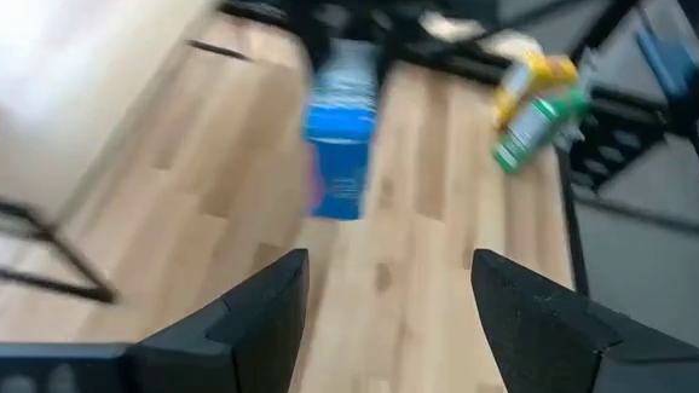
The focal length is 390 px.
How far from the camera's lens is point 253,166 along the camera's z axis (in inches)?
20.73

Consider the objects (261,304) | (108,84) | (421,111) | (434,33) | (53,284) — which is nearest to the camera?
(261,304)

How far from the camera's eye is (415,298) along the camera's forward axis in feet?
1.517

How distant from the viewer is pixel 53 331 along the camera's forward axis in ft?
1.253

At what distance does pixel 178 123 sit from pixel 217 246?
19.6cm

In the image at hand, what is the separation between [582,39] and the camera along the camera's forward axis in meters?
0.615

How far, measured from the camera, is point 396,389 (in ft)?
1.324

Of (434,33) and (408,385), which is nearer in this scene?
(408,385)

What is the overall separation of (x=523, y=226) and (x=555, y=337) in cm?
52.2

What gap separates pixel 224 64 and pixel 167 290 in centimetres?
36.8

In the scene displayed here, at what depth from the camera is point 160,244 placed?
447 millimetres

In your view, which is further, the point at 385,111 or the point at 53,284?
the point at 385,111

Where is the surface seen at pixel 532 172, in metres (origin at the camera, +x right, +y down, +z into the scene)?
(0.289, -0.038, 0.609)

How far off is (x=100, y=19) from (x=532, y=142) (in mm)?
543

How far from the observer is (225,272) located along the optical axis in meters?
0.442

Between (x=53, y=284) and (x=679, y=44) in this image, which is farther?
(x=679, y=44)

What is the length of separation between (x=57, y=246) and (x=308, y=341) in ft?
0.797

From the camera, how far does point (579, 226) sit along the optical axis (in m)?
0.564

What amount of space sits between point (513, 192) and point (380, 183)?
0.205 metres

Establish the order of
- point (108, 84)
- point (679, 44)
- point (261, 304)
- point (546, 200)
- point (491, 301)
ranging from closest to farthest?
point (261, 304) < point (491, 301) < point (108, 84) < point (546, 200) < point (679, 44)

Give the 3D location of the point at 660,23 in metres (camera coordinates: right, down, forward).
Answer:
(2.294, -1.274, 2.804)

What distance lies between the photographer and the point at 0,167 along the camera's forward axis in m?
0.306

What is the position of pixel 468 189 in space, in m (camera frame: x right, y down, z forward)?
(0.174, -0.010, 0.568)
